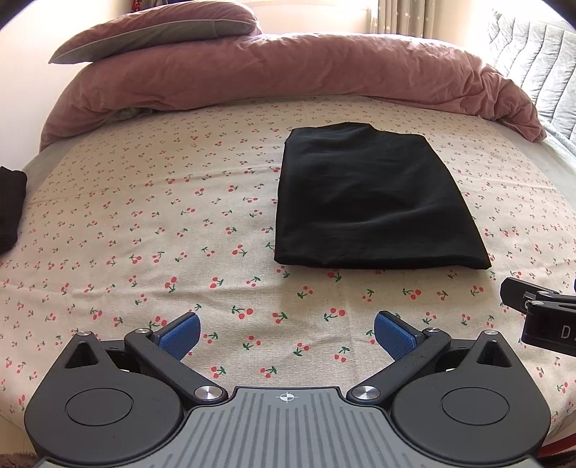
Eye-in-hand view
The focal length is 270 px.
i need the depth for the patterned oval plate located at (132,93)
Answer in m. no patterned oval plate in this image
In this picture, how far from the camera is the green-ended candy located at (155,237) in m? can't see any green-ended candy
